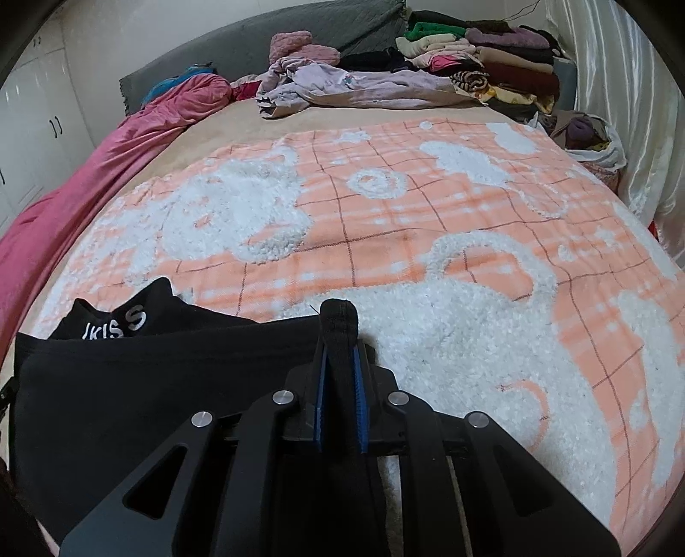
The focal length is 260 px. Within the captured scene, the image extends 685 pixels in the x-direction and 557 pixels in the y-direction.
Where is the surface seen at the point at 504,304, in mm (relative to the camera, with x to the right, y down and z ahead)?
(101, 14, 139)

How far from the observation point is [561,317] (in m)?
0.124

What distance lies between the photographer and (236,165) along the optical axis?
338 mm

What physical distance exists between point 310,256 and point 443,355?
0.376 feet

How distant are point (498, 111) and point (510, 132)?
98.5 centimetres

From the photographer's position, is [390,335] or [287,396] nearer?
[287,396]

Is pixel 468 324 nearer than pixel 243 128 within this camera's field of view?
Yes

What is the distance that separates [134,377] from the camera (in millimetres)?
120

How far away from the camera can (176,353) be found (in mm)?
130

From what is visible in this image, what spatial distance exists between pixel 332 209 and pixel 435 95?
493 mm

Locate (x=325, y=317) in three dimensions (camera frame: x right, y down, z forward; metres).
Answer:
(-0.007, 0.016, 0.120)

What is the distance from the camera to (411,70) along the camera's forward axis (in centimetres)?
101.3

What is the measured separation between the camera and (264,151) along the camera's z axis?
14.43 inches

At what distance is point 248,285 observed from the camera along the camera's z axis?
0.182 m

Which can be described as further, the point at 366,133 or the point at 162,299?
the point at 366,133

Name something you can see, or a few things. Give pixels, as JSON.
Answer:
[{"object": "grey headboard", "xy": [257, 47]}]

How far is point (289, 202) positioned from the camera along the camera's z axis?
248 millimetres

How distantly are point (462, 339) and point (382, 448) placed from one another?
0.091 metres
